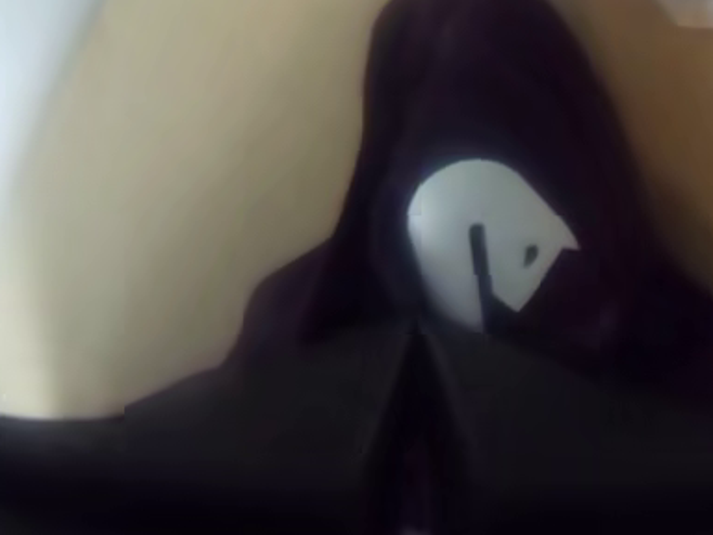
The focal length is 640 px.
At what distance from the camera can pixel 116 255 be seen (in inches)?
15.37

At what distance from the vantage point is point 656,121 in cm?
15.6

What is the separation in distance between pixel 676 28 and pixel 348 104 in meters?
0.12

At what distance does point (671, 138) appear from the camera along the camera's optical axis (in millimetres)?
154

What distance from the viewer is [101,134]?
391 millimetres

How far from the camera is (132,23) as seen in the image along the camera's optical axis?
35.0 cm

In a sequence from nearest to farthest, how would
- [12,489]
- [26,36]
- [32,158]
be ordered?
1. [12,489]
2. [32,158]
3. [26,36]

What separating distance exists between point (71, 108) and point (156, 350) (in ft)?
0.64

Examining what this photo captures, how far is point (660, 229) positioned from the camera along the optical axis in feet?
0.51

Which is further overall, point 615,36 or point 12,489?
point 615,36

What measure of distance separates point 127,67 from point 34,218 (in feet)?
0.73

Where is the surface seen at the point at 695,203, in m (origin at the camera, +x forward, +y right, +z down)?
(0.152, 0.089, -0.015)

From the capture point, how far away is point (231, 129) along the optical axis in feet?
0.94

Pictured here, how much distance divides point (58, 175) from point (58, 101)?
0.06 m

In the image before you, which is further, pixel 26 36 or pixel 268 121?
pixel 26 36

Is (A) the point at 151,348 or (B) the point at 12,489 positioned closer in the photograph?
(B) the point at 12,489

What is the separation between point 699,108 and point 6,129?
81.2 centimetres

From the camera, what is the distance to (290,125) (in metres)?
0.26

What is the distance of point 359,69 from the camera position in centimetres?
22.9

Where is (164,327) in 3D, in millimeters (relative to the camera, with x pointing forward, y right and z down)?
(357, -111, 37)

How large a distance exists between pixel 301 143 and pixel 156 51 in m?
0.14

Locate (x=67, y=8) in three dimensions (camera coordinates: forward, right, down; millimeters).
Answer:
(587, -314, -260)

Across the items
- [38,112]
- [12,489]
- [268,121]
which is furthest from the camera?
[38,112]
